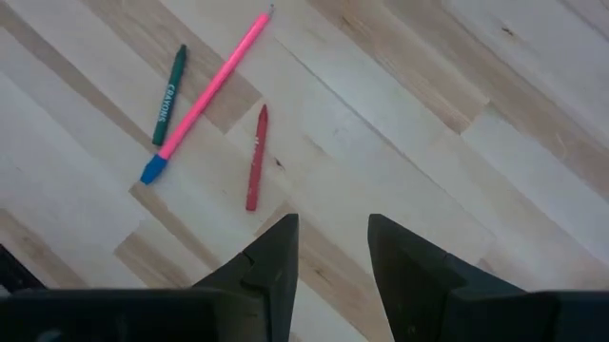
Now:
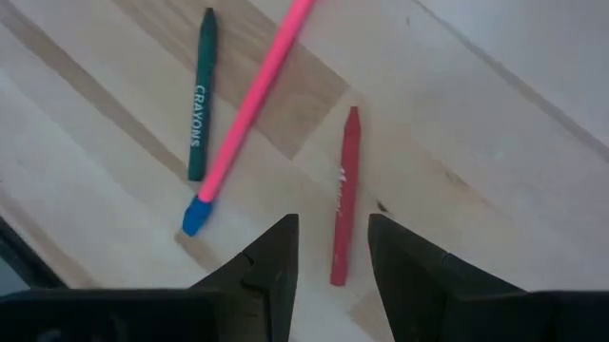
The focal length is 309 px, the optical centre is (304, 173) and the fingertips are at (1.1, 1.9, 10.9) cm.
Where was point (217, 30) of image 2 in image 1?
[186, 58]
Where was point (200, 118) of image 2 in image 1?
[168, 104]
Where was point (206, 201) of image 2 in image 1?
[163, 158]
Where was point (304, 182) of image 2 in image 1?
[231, 147]
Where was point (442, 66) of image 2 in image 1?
[311, 91]
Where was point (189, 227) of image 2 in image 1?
[147, 177]
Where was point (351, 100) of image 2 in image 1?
[263, 102]
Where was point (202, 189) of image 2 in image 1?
[161, 150]
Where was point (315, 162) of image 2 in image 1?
[239, 137]
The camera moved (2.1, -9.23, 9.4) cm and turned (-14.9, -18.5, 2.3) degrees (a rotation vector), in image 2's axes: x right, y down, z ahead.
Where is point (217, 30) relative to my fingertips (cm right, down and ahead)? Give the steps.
Match in image 1: (186, 58)
Lens distortion: small
With the camera's turn undone = (186, 58) rotated by (14.9, 18.5, -2.3) degrees = (277, -29)
Shift in x = 277 - 217 = 60 px
Pixels from centre = 277 - 304 = -27 px
Depth = (focal length · move right - pixels from centre · move ahead) / shift = (309 · 2.1 - (-27) · 9.4) / 60 = (648.9 - (-253.8)) / 60 = 902.7 / 60 = 15.0 cm
Right of the camera = (x - centre x) · depth / focal length = (217 - 304) · 15.0 / 309 = -4.2 cm
Down from the camera = (y - centre y) · depth / focal length = (30 - 173) · 15.0 / 309 = -6.9 cm
From the fingertips = (right, down, depth) - fingertips = (-4.2, -6.9, 15.0) - (1.1, 1.9, 10.9) = (-5.3, -8.8, 4.1) cm
If I closed now, would that point be between the fingertips? no
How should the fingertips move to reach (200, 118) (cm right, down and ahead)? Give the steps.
Match in image 1: (168, 104)
Lens distortion: small
With the camera's turn undone = (168, 104) rotated by (14.9, 18.5, -2.3) degrees = (265, 26)
Shift in y = 26 - 118 = -92 px
Pixels from centre = 26 - 173 = -147 px
Depth = (focal length · move down - pixels from centre · move ahead) / shift = (309 · (-9.23) - (-147) · 9.4) / (-92) = (-2852.07 - (-1381.8)) / (-92) = -1470.27 / (-92) = 16.0 cm
Right of the camera = (x - centre x) · depth / focal length = (200 - 304) · 16.0 / 309 = -5.4 cm
Down from the camera = (y - centre y) · depth / focal length = (118 - 173) · 16.0 / 309 = -2.8 cm
From the fingertips = (right, down, depth) - fingertips = (-5.4, -2.8, 16.0) - (1.1, 1.9, 10.9) = (-6.5, -4.7, 5.1) cm
If I closed now, would that point be between the fingertips? no
